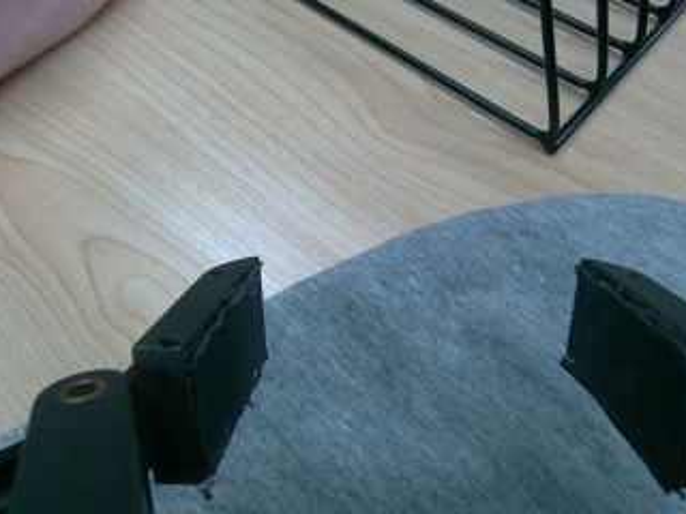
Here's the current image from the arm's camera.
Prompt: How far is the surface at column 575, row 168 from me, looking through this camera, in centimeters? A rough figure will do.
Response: 15 centimeters

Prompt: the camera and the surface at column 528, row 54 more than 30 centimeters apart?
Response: no

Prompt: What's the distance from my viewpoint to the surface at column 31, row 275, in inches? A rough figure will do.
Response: 6 inches

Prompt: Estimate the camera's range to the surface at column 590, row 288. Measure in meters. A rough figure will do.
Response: 0.09 meters

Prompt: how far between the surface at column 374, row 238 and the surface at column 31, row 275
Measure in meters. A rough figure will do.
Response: 0.10 meters

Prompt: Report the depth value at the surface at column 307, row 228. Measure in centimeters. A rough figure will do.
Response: 15 centimeters

